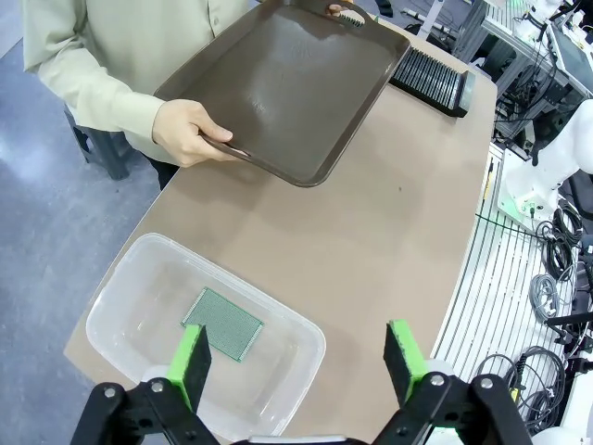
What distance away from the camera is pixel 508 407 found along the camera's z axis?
77mm

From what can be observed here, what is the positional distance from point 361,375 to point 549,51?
192.7 centimetres

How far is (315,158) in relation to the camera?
488 mm

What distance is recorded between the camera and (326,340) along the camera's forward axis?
55.0cm

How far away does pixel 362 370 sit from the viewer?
0.538 meters

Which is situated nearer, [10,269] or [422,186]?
[422,186]

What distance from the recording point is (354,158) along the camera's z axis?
681mm

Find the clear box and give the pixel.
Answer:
[131, 279]

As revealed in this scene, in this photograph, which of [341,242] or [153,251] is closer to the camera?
[153,251]

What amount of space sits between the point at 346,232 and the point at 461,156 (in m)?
0.372

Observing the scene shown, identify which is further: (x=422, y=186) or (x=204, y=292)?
(x=422, y=186)

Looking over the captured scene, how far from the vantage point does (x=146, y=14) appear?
43.9 centimetres

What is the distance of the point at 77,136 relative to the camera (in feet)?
4.121

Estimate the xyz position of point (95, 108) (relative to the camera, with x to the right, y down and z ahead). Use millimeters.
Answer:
(-310, -184, 431)

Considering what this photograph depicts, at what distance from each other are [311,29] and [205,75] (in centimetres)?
22.8

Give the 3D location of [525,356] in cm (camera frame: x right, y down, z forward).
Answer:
(62.2, 35.0, 70.8)

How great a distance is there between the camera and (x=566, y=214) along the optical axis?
0.891m

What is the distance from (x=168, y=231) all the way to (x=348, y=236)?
33.3 centimetres
